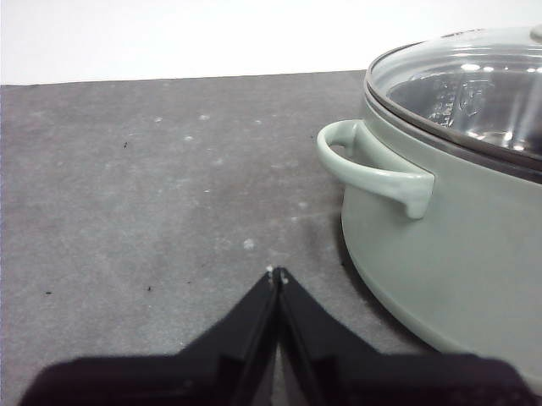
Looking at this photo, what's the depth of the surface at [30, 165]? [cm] 44.7 centimeters
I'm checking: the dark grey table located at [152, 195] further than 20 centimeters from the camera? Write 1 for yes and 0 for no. 1
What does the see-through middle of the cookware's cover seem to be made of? It seems to be made of glass.
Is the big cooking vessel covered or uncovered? Covered
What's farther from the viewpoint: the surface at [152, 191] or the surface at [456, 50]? the surface at [152, 191]
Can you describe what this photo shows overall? A large pale green pot with a looped side handle and a see-through lid stands on the right of a speckled grey surface. The rest of the surface is mostly bare, with a plain white background beyond its far edge. The dark tips of a gripper poke in from the bottom.
